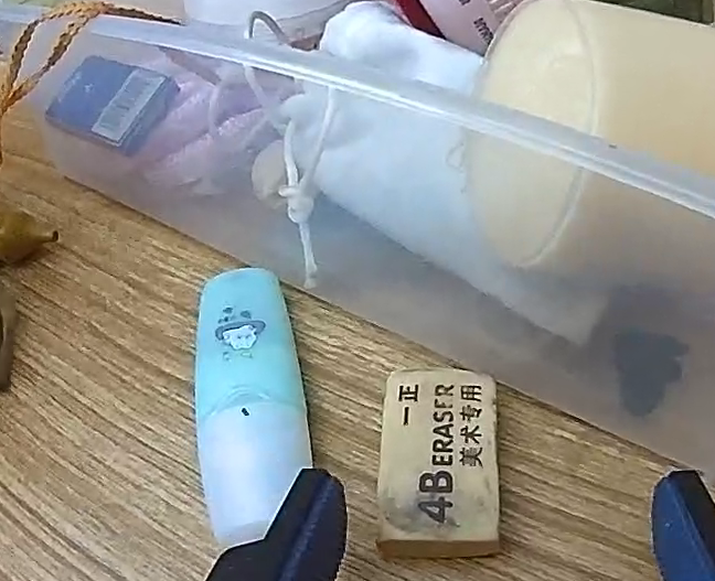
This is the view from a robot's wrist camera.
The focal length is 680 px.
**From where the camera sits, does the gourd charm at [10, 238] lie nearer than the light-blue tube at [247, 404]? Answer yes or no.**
no

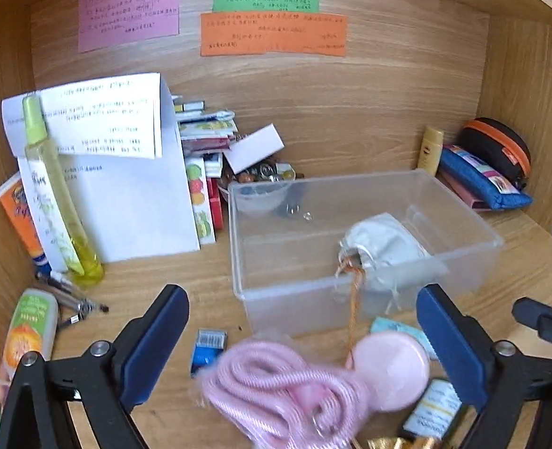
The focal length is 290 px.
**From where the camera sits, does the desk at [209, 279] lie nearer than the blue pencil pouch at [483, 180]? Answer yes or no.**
yes

